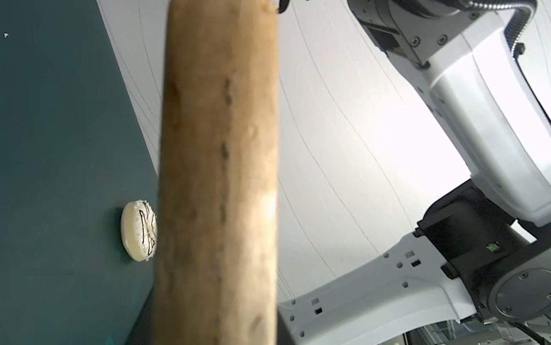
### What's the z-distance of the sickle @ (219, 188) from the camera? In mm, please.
~52 mm

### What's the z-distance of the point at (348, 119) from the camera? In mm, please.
~632 mm

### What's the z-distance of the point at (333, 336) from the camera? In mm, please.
~375 mm

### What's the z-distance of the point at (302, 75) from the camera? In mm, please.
~590 mm

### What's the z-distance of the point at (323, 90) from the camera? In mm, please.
~606 mm

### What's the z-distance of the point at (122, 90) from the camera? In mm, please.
~485 mm

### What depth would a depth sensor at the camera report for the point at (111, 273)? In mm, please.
~340 mm

